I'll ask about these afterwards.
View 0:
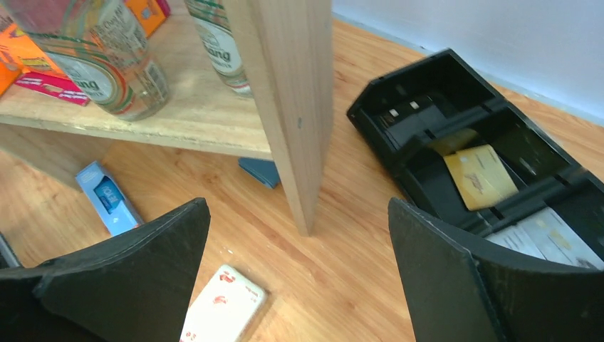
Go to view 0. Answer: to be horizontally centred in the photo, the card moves left.
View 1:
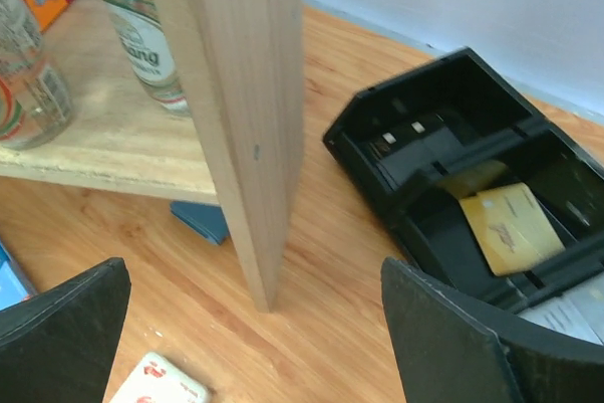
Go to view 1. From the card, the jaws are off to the left as seen in the photo.
